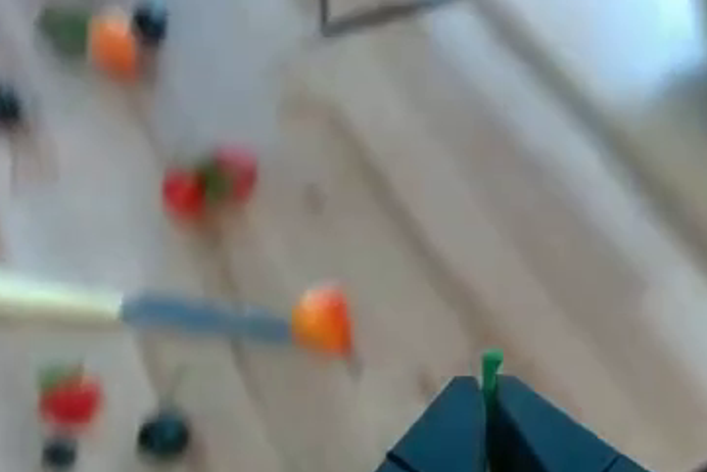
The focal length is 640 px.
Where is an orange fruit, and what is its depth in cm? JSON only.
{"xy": [112, 38], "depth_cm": 42.6}
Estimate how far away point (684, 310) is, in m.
0.385
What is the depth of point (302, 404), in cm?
33.4
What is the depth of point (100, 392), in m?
0.326
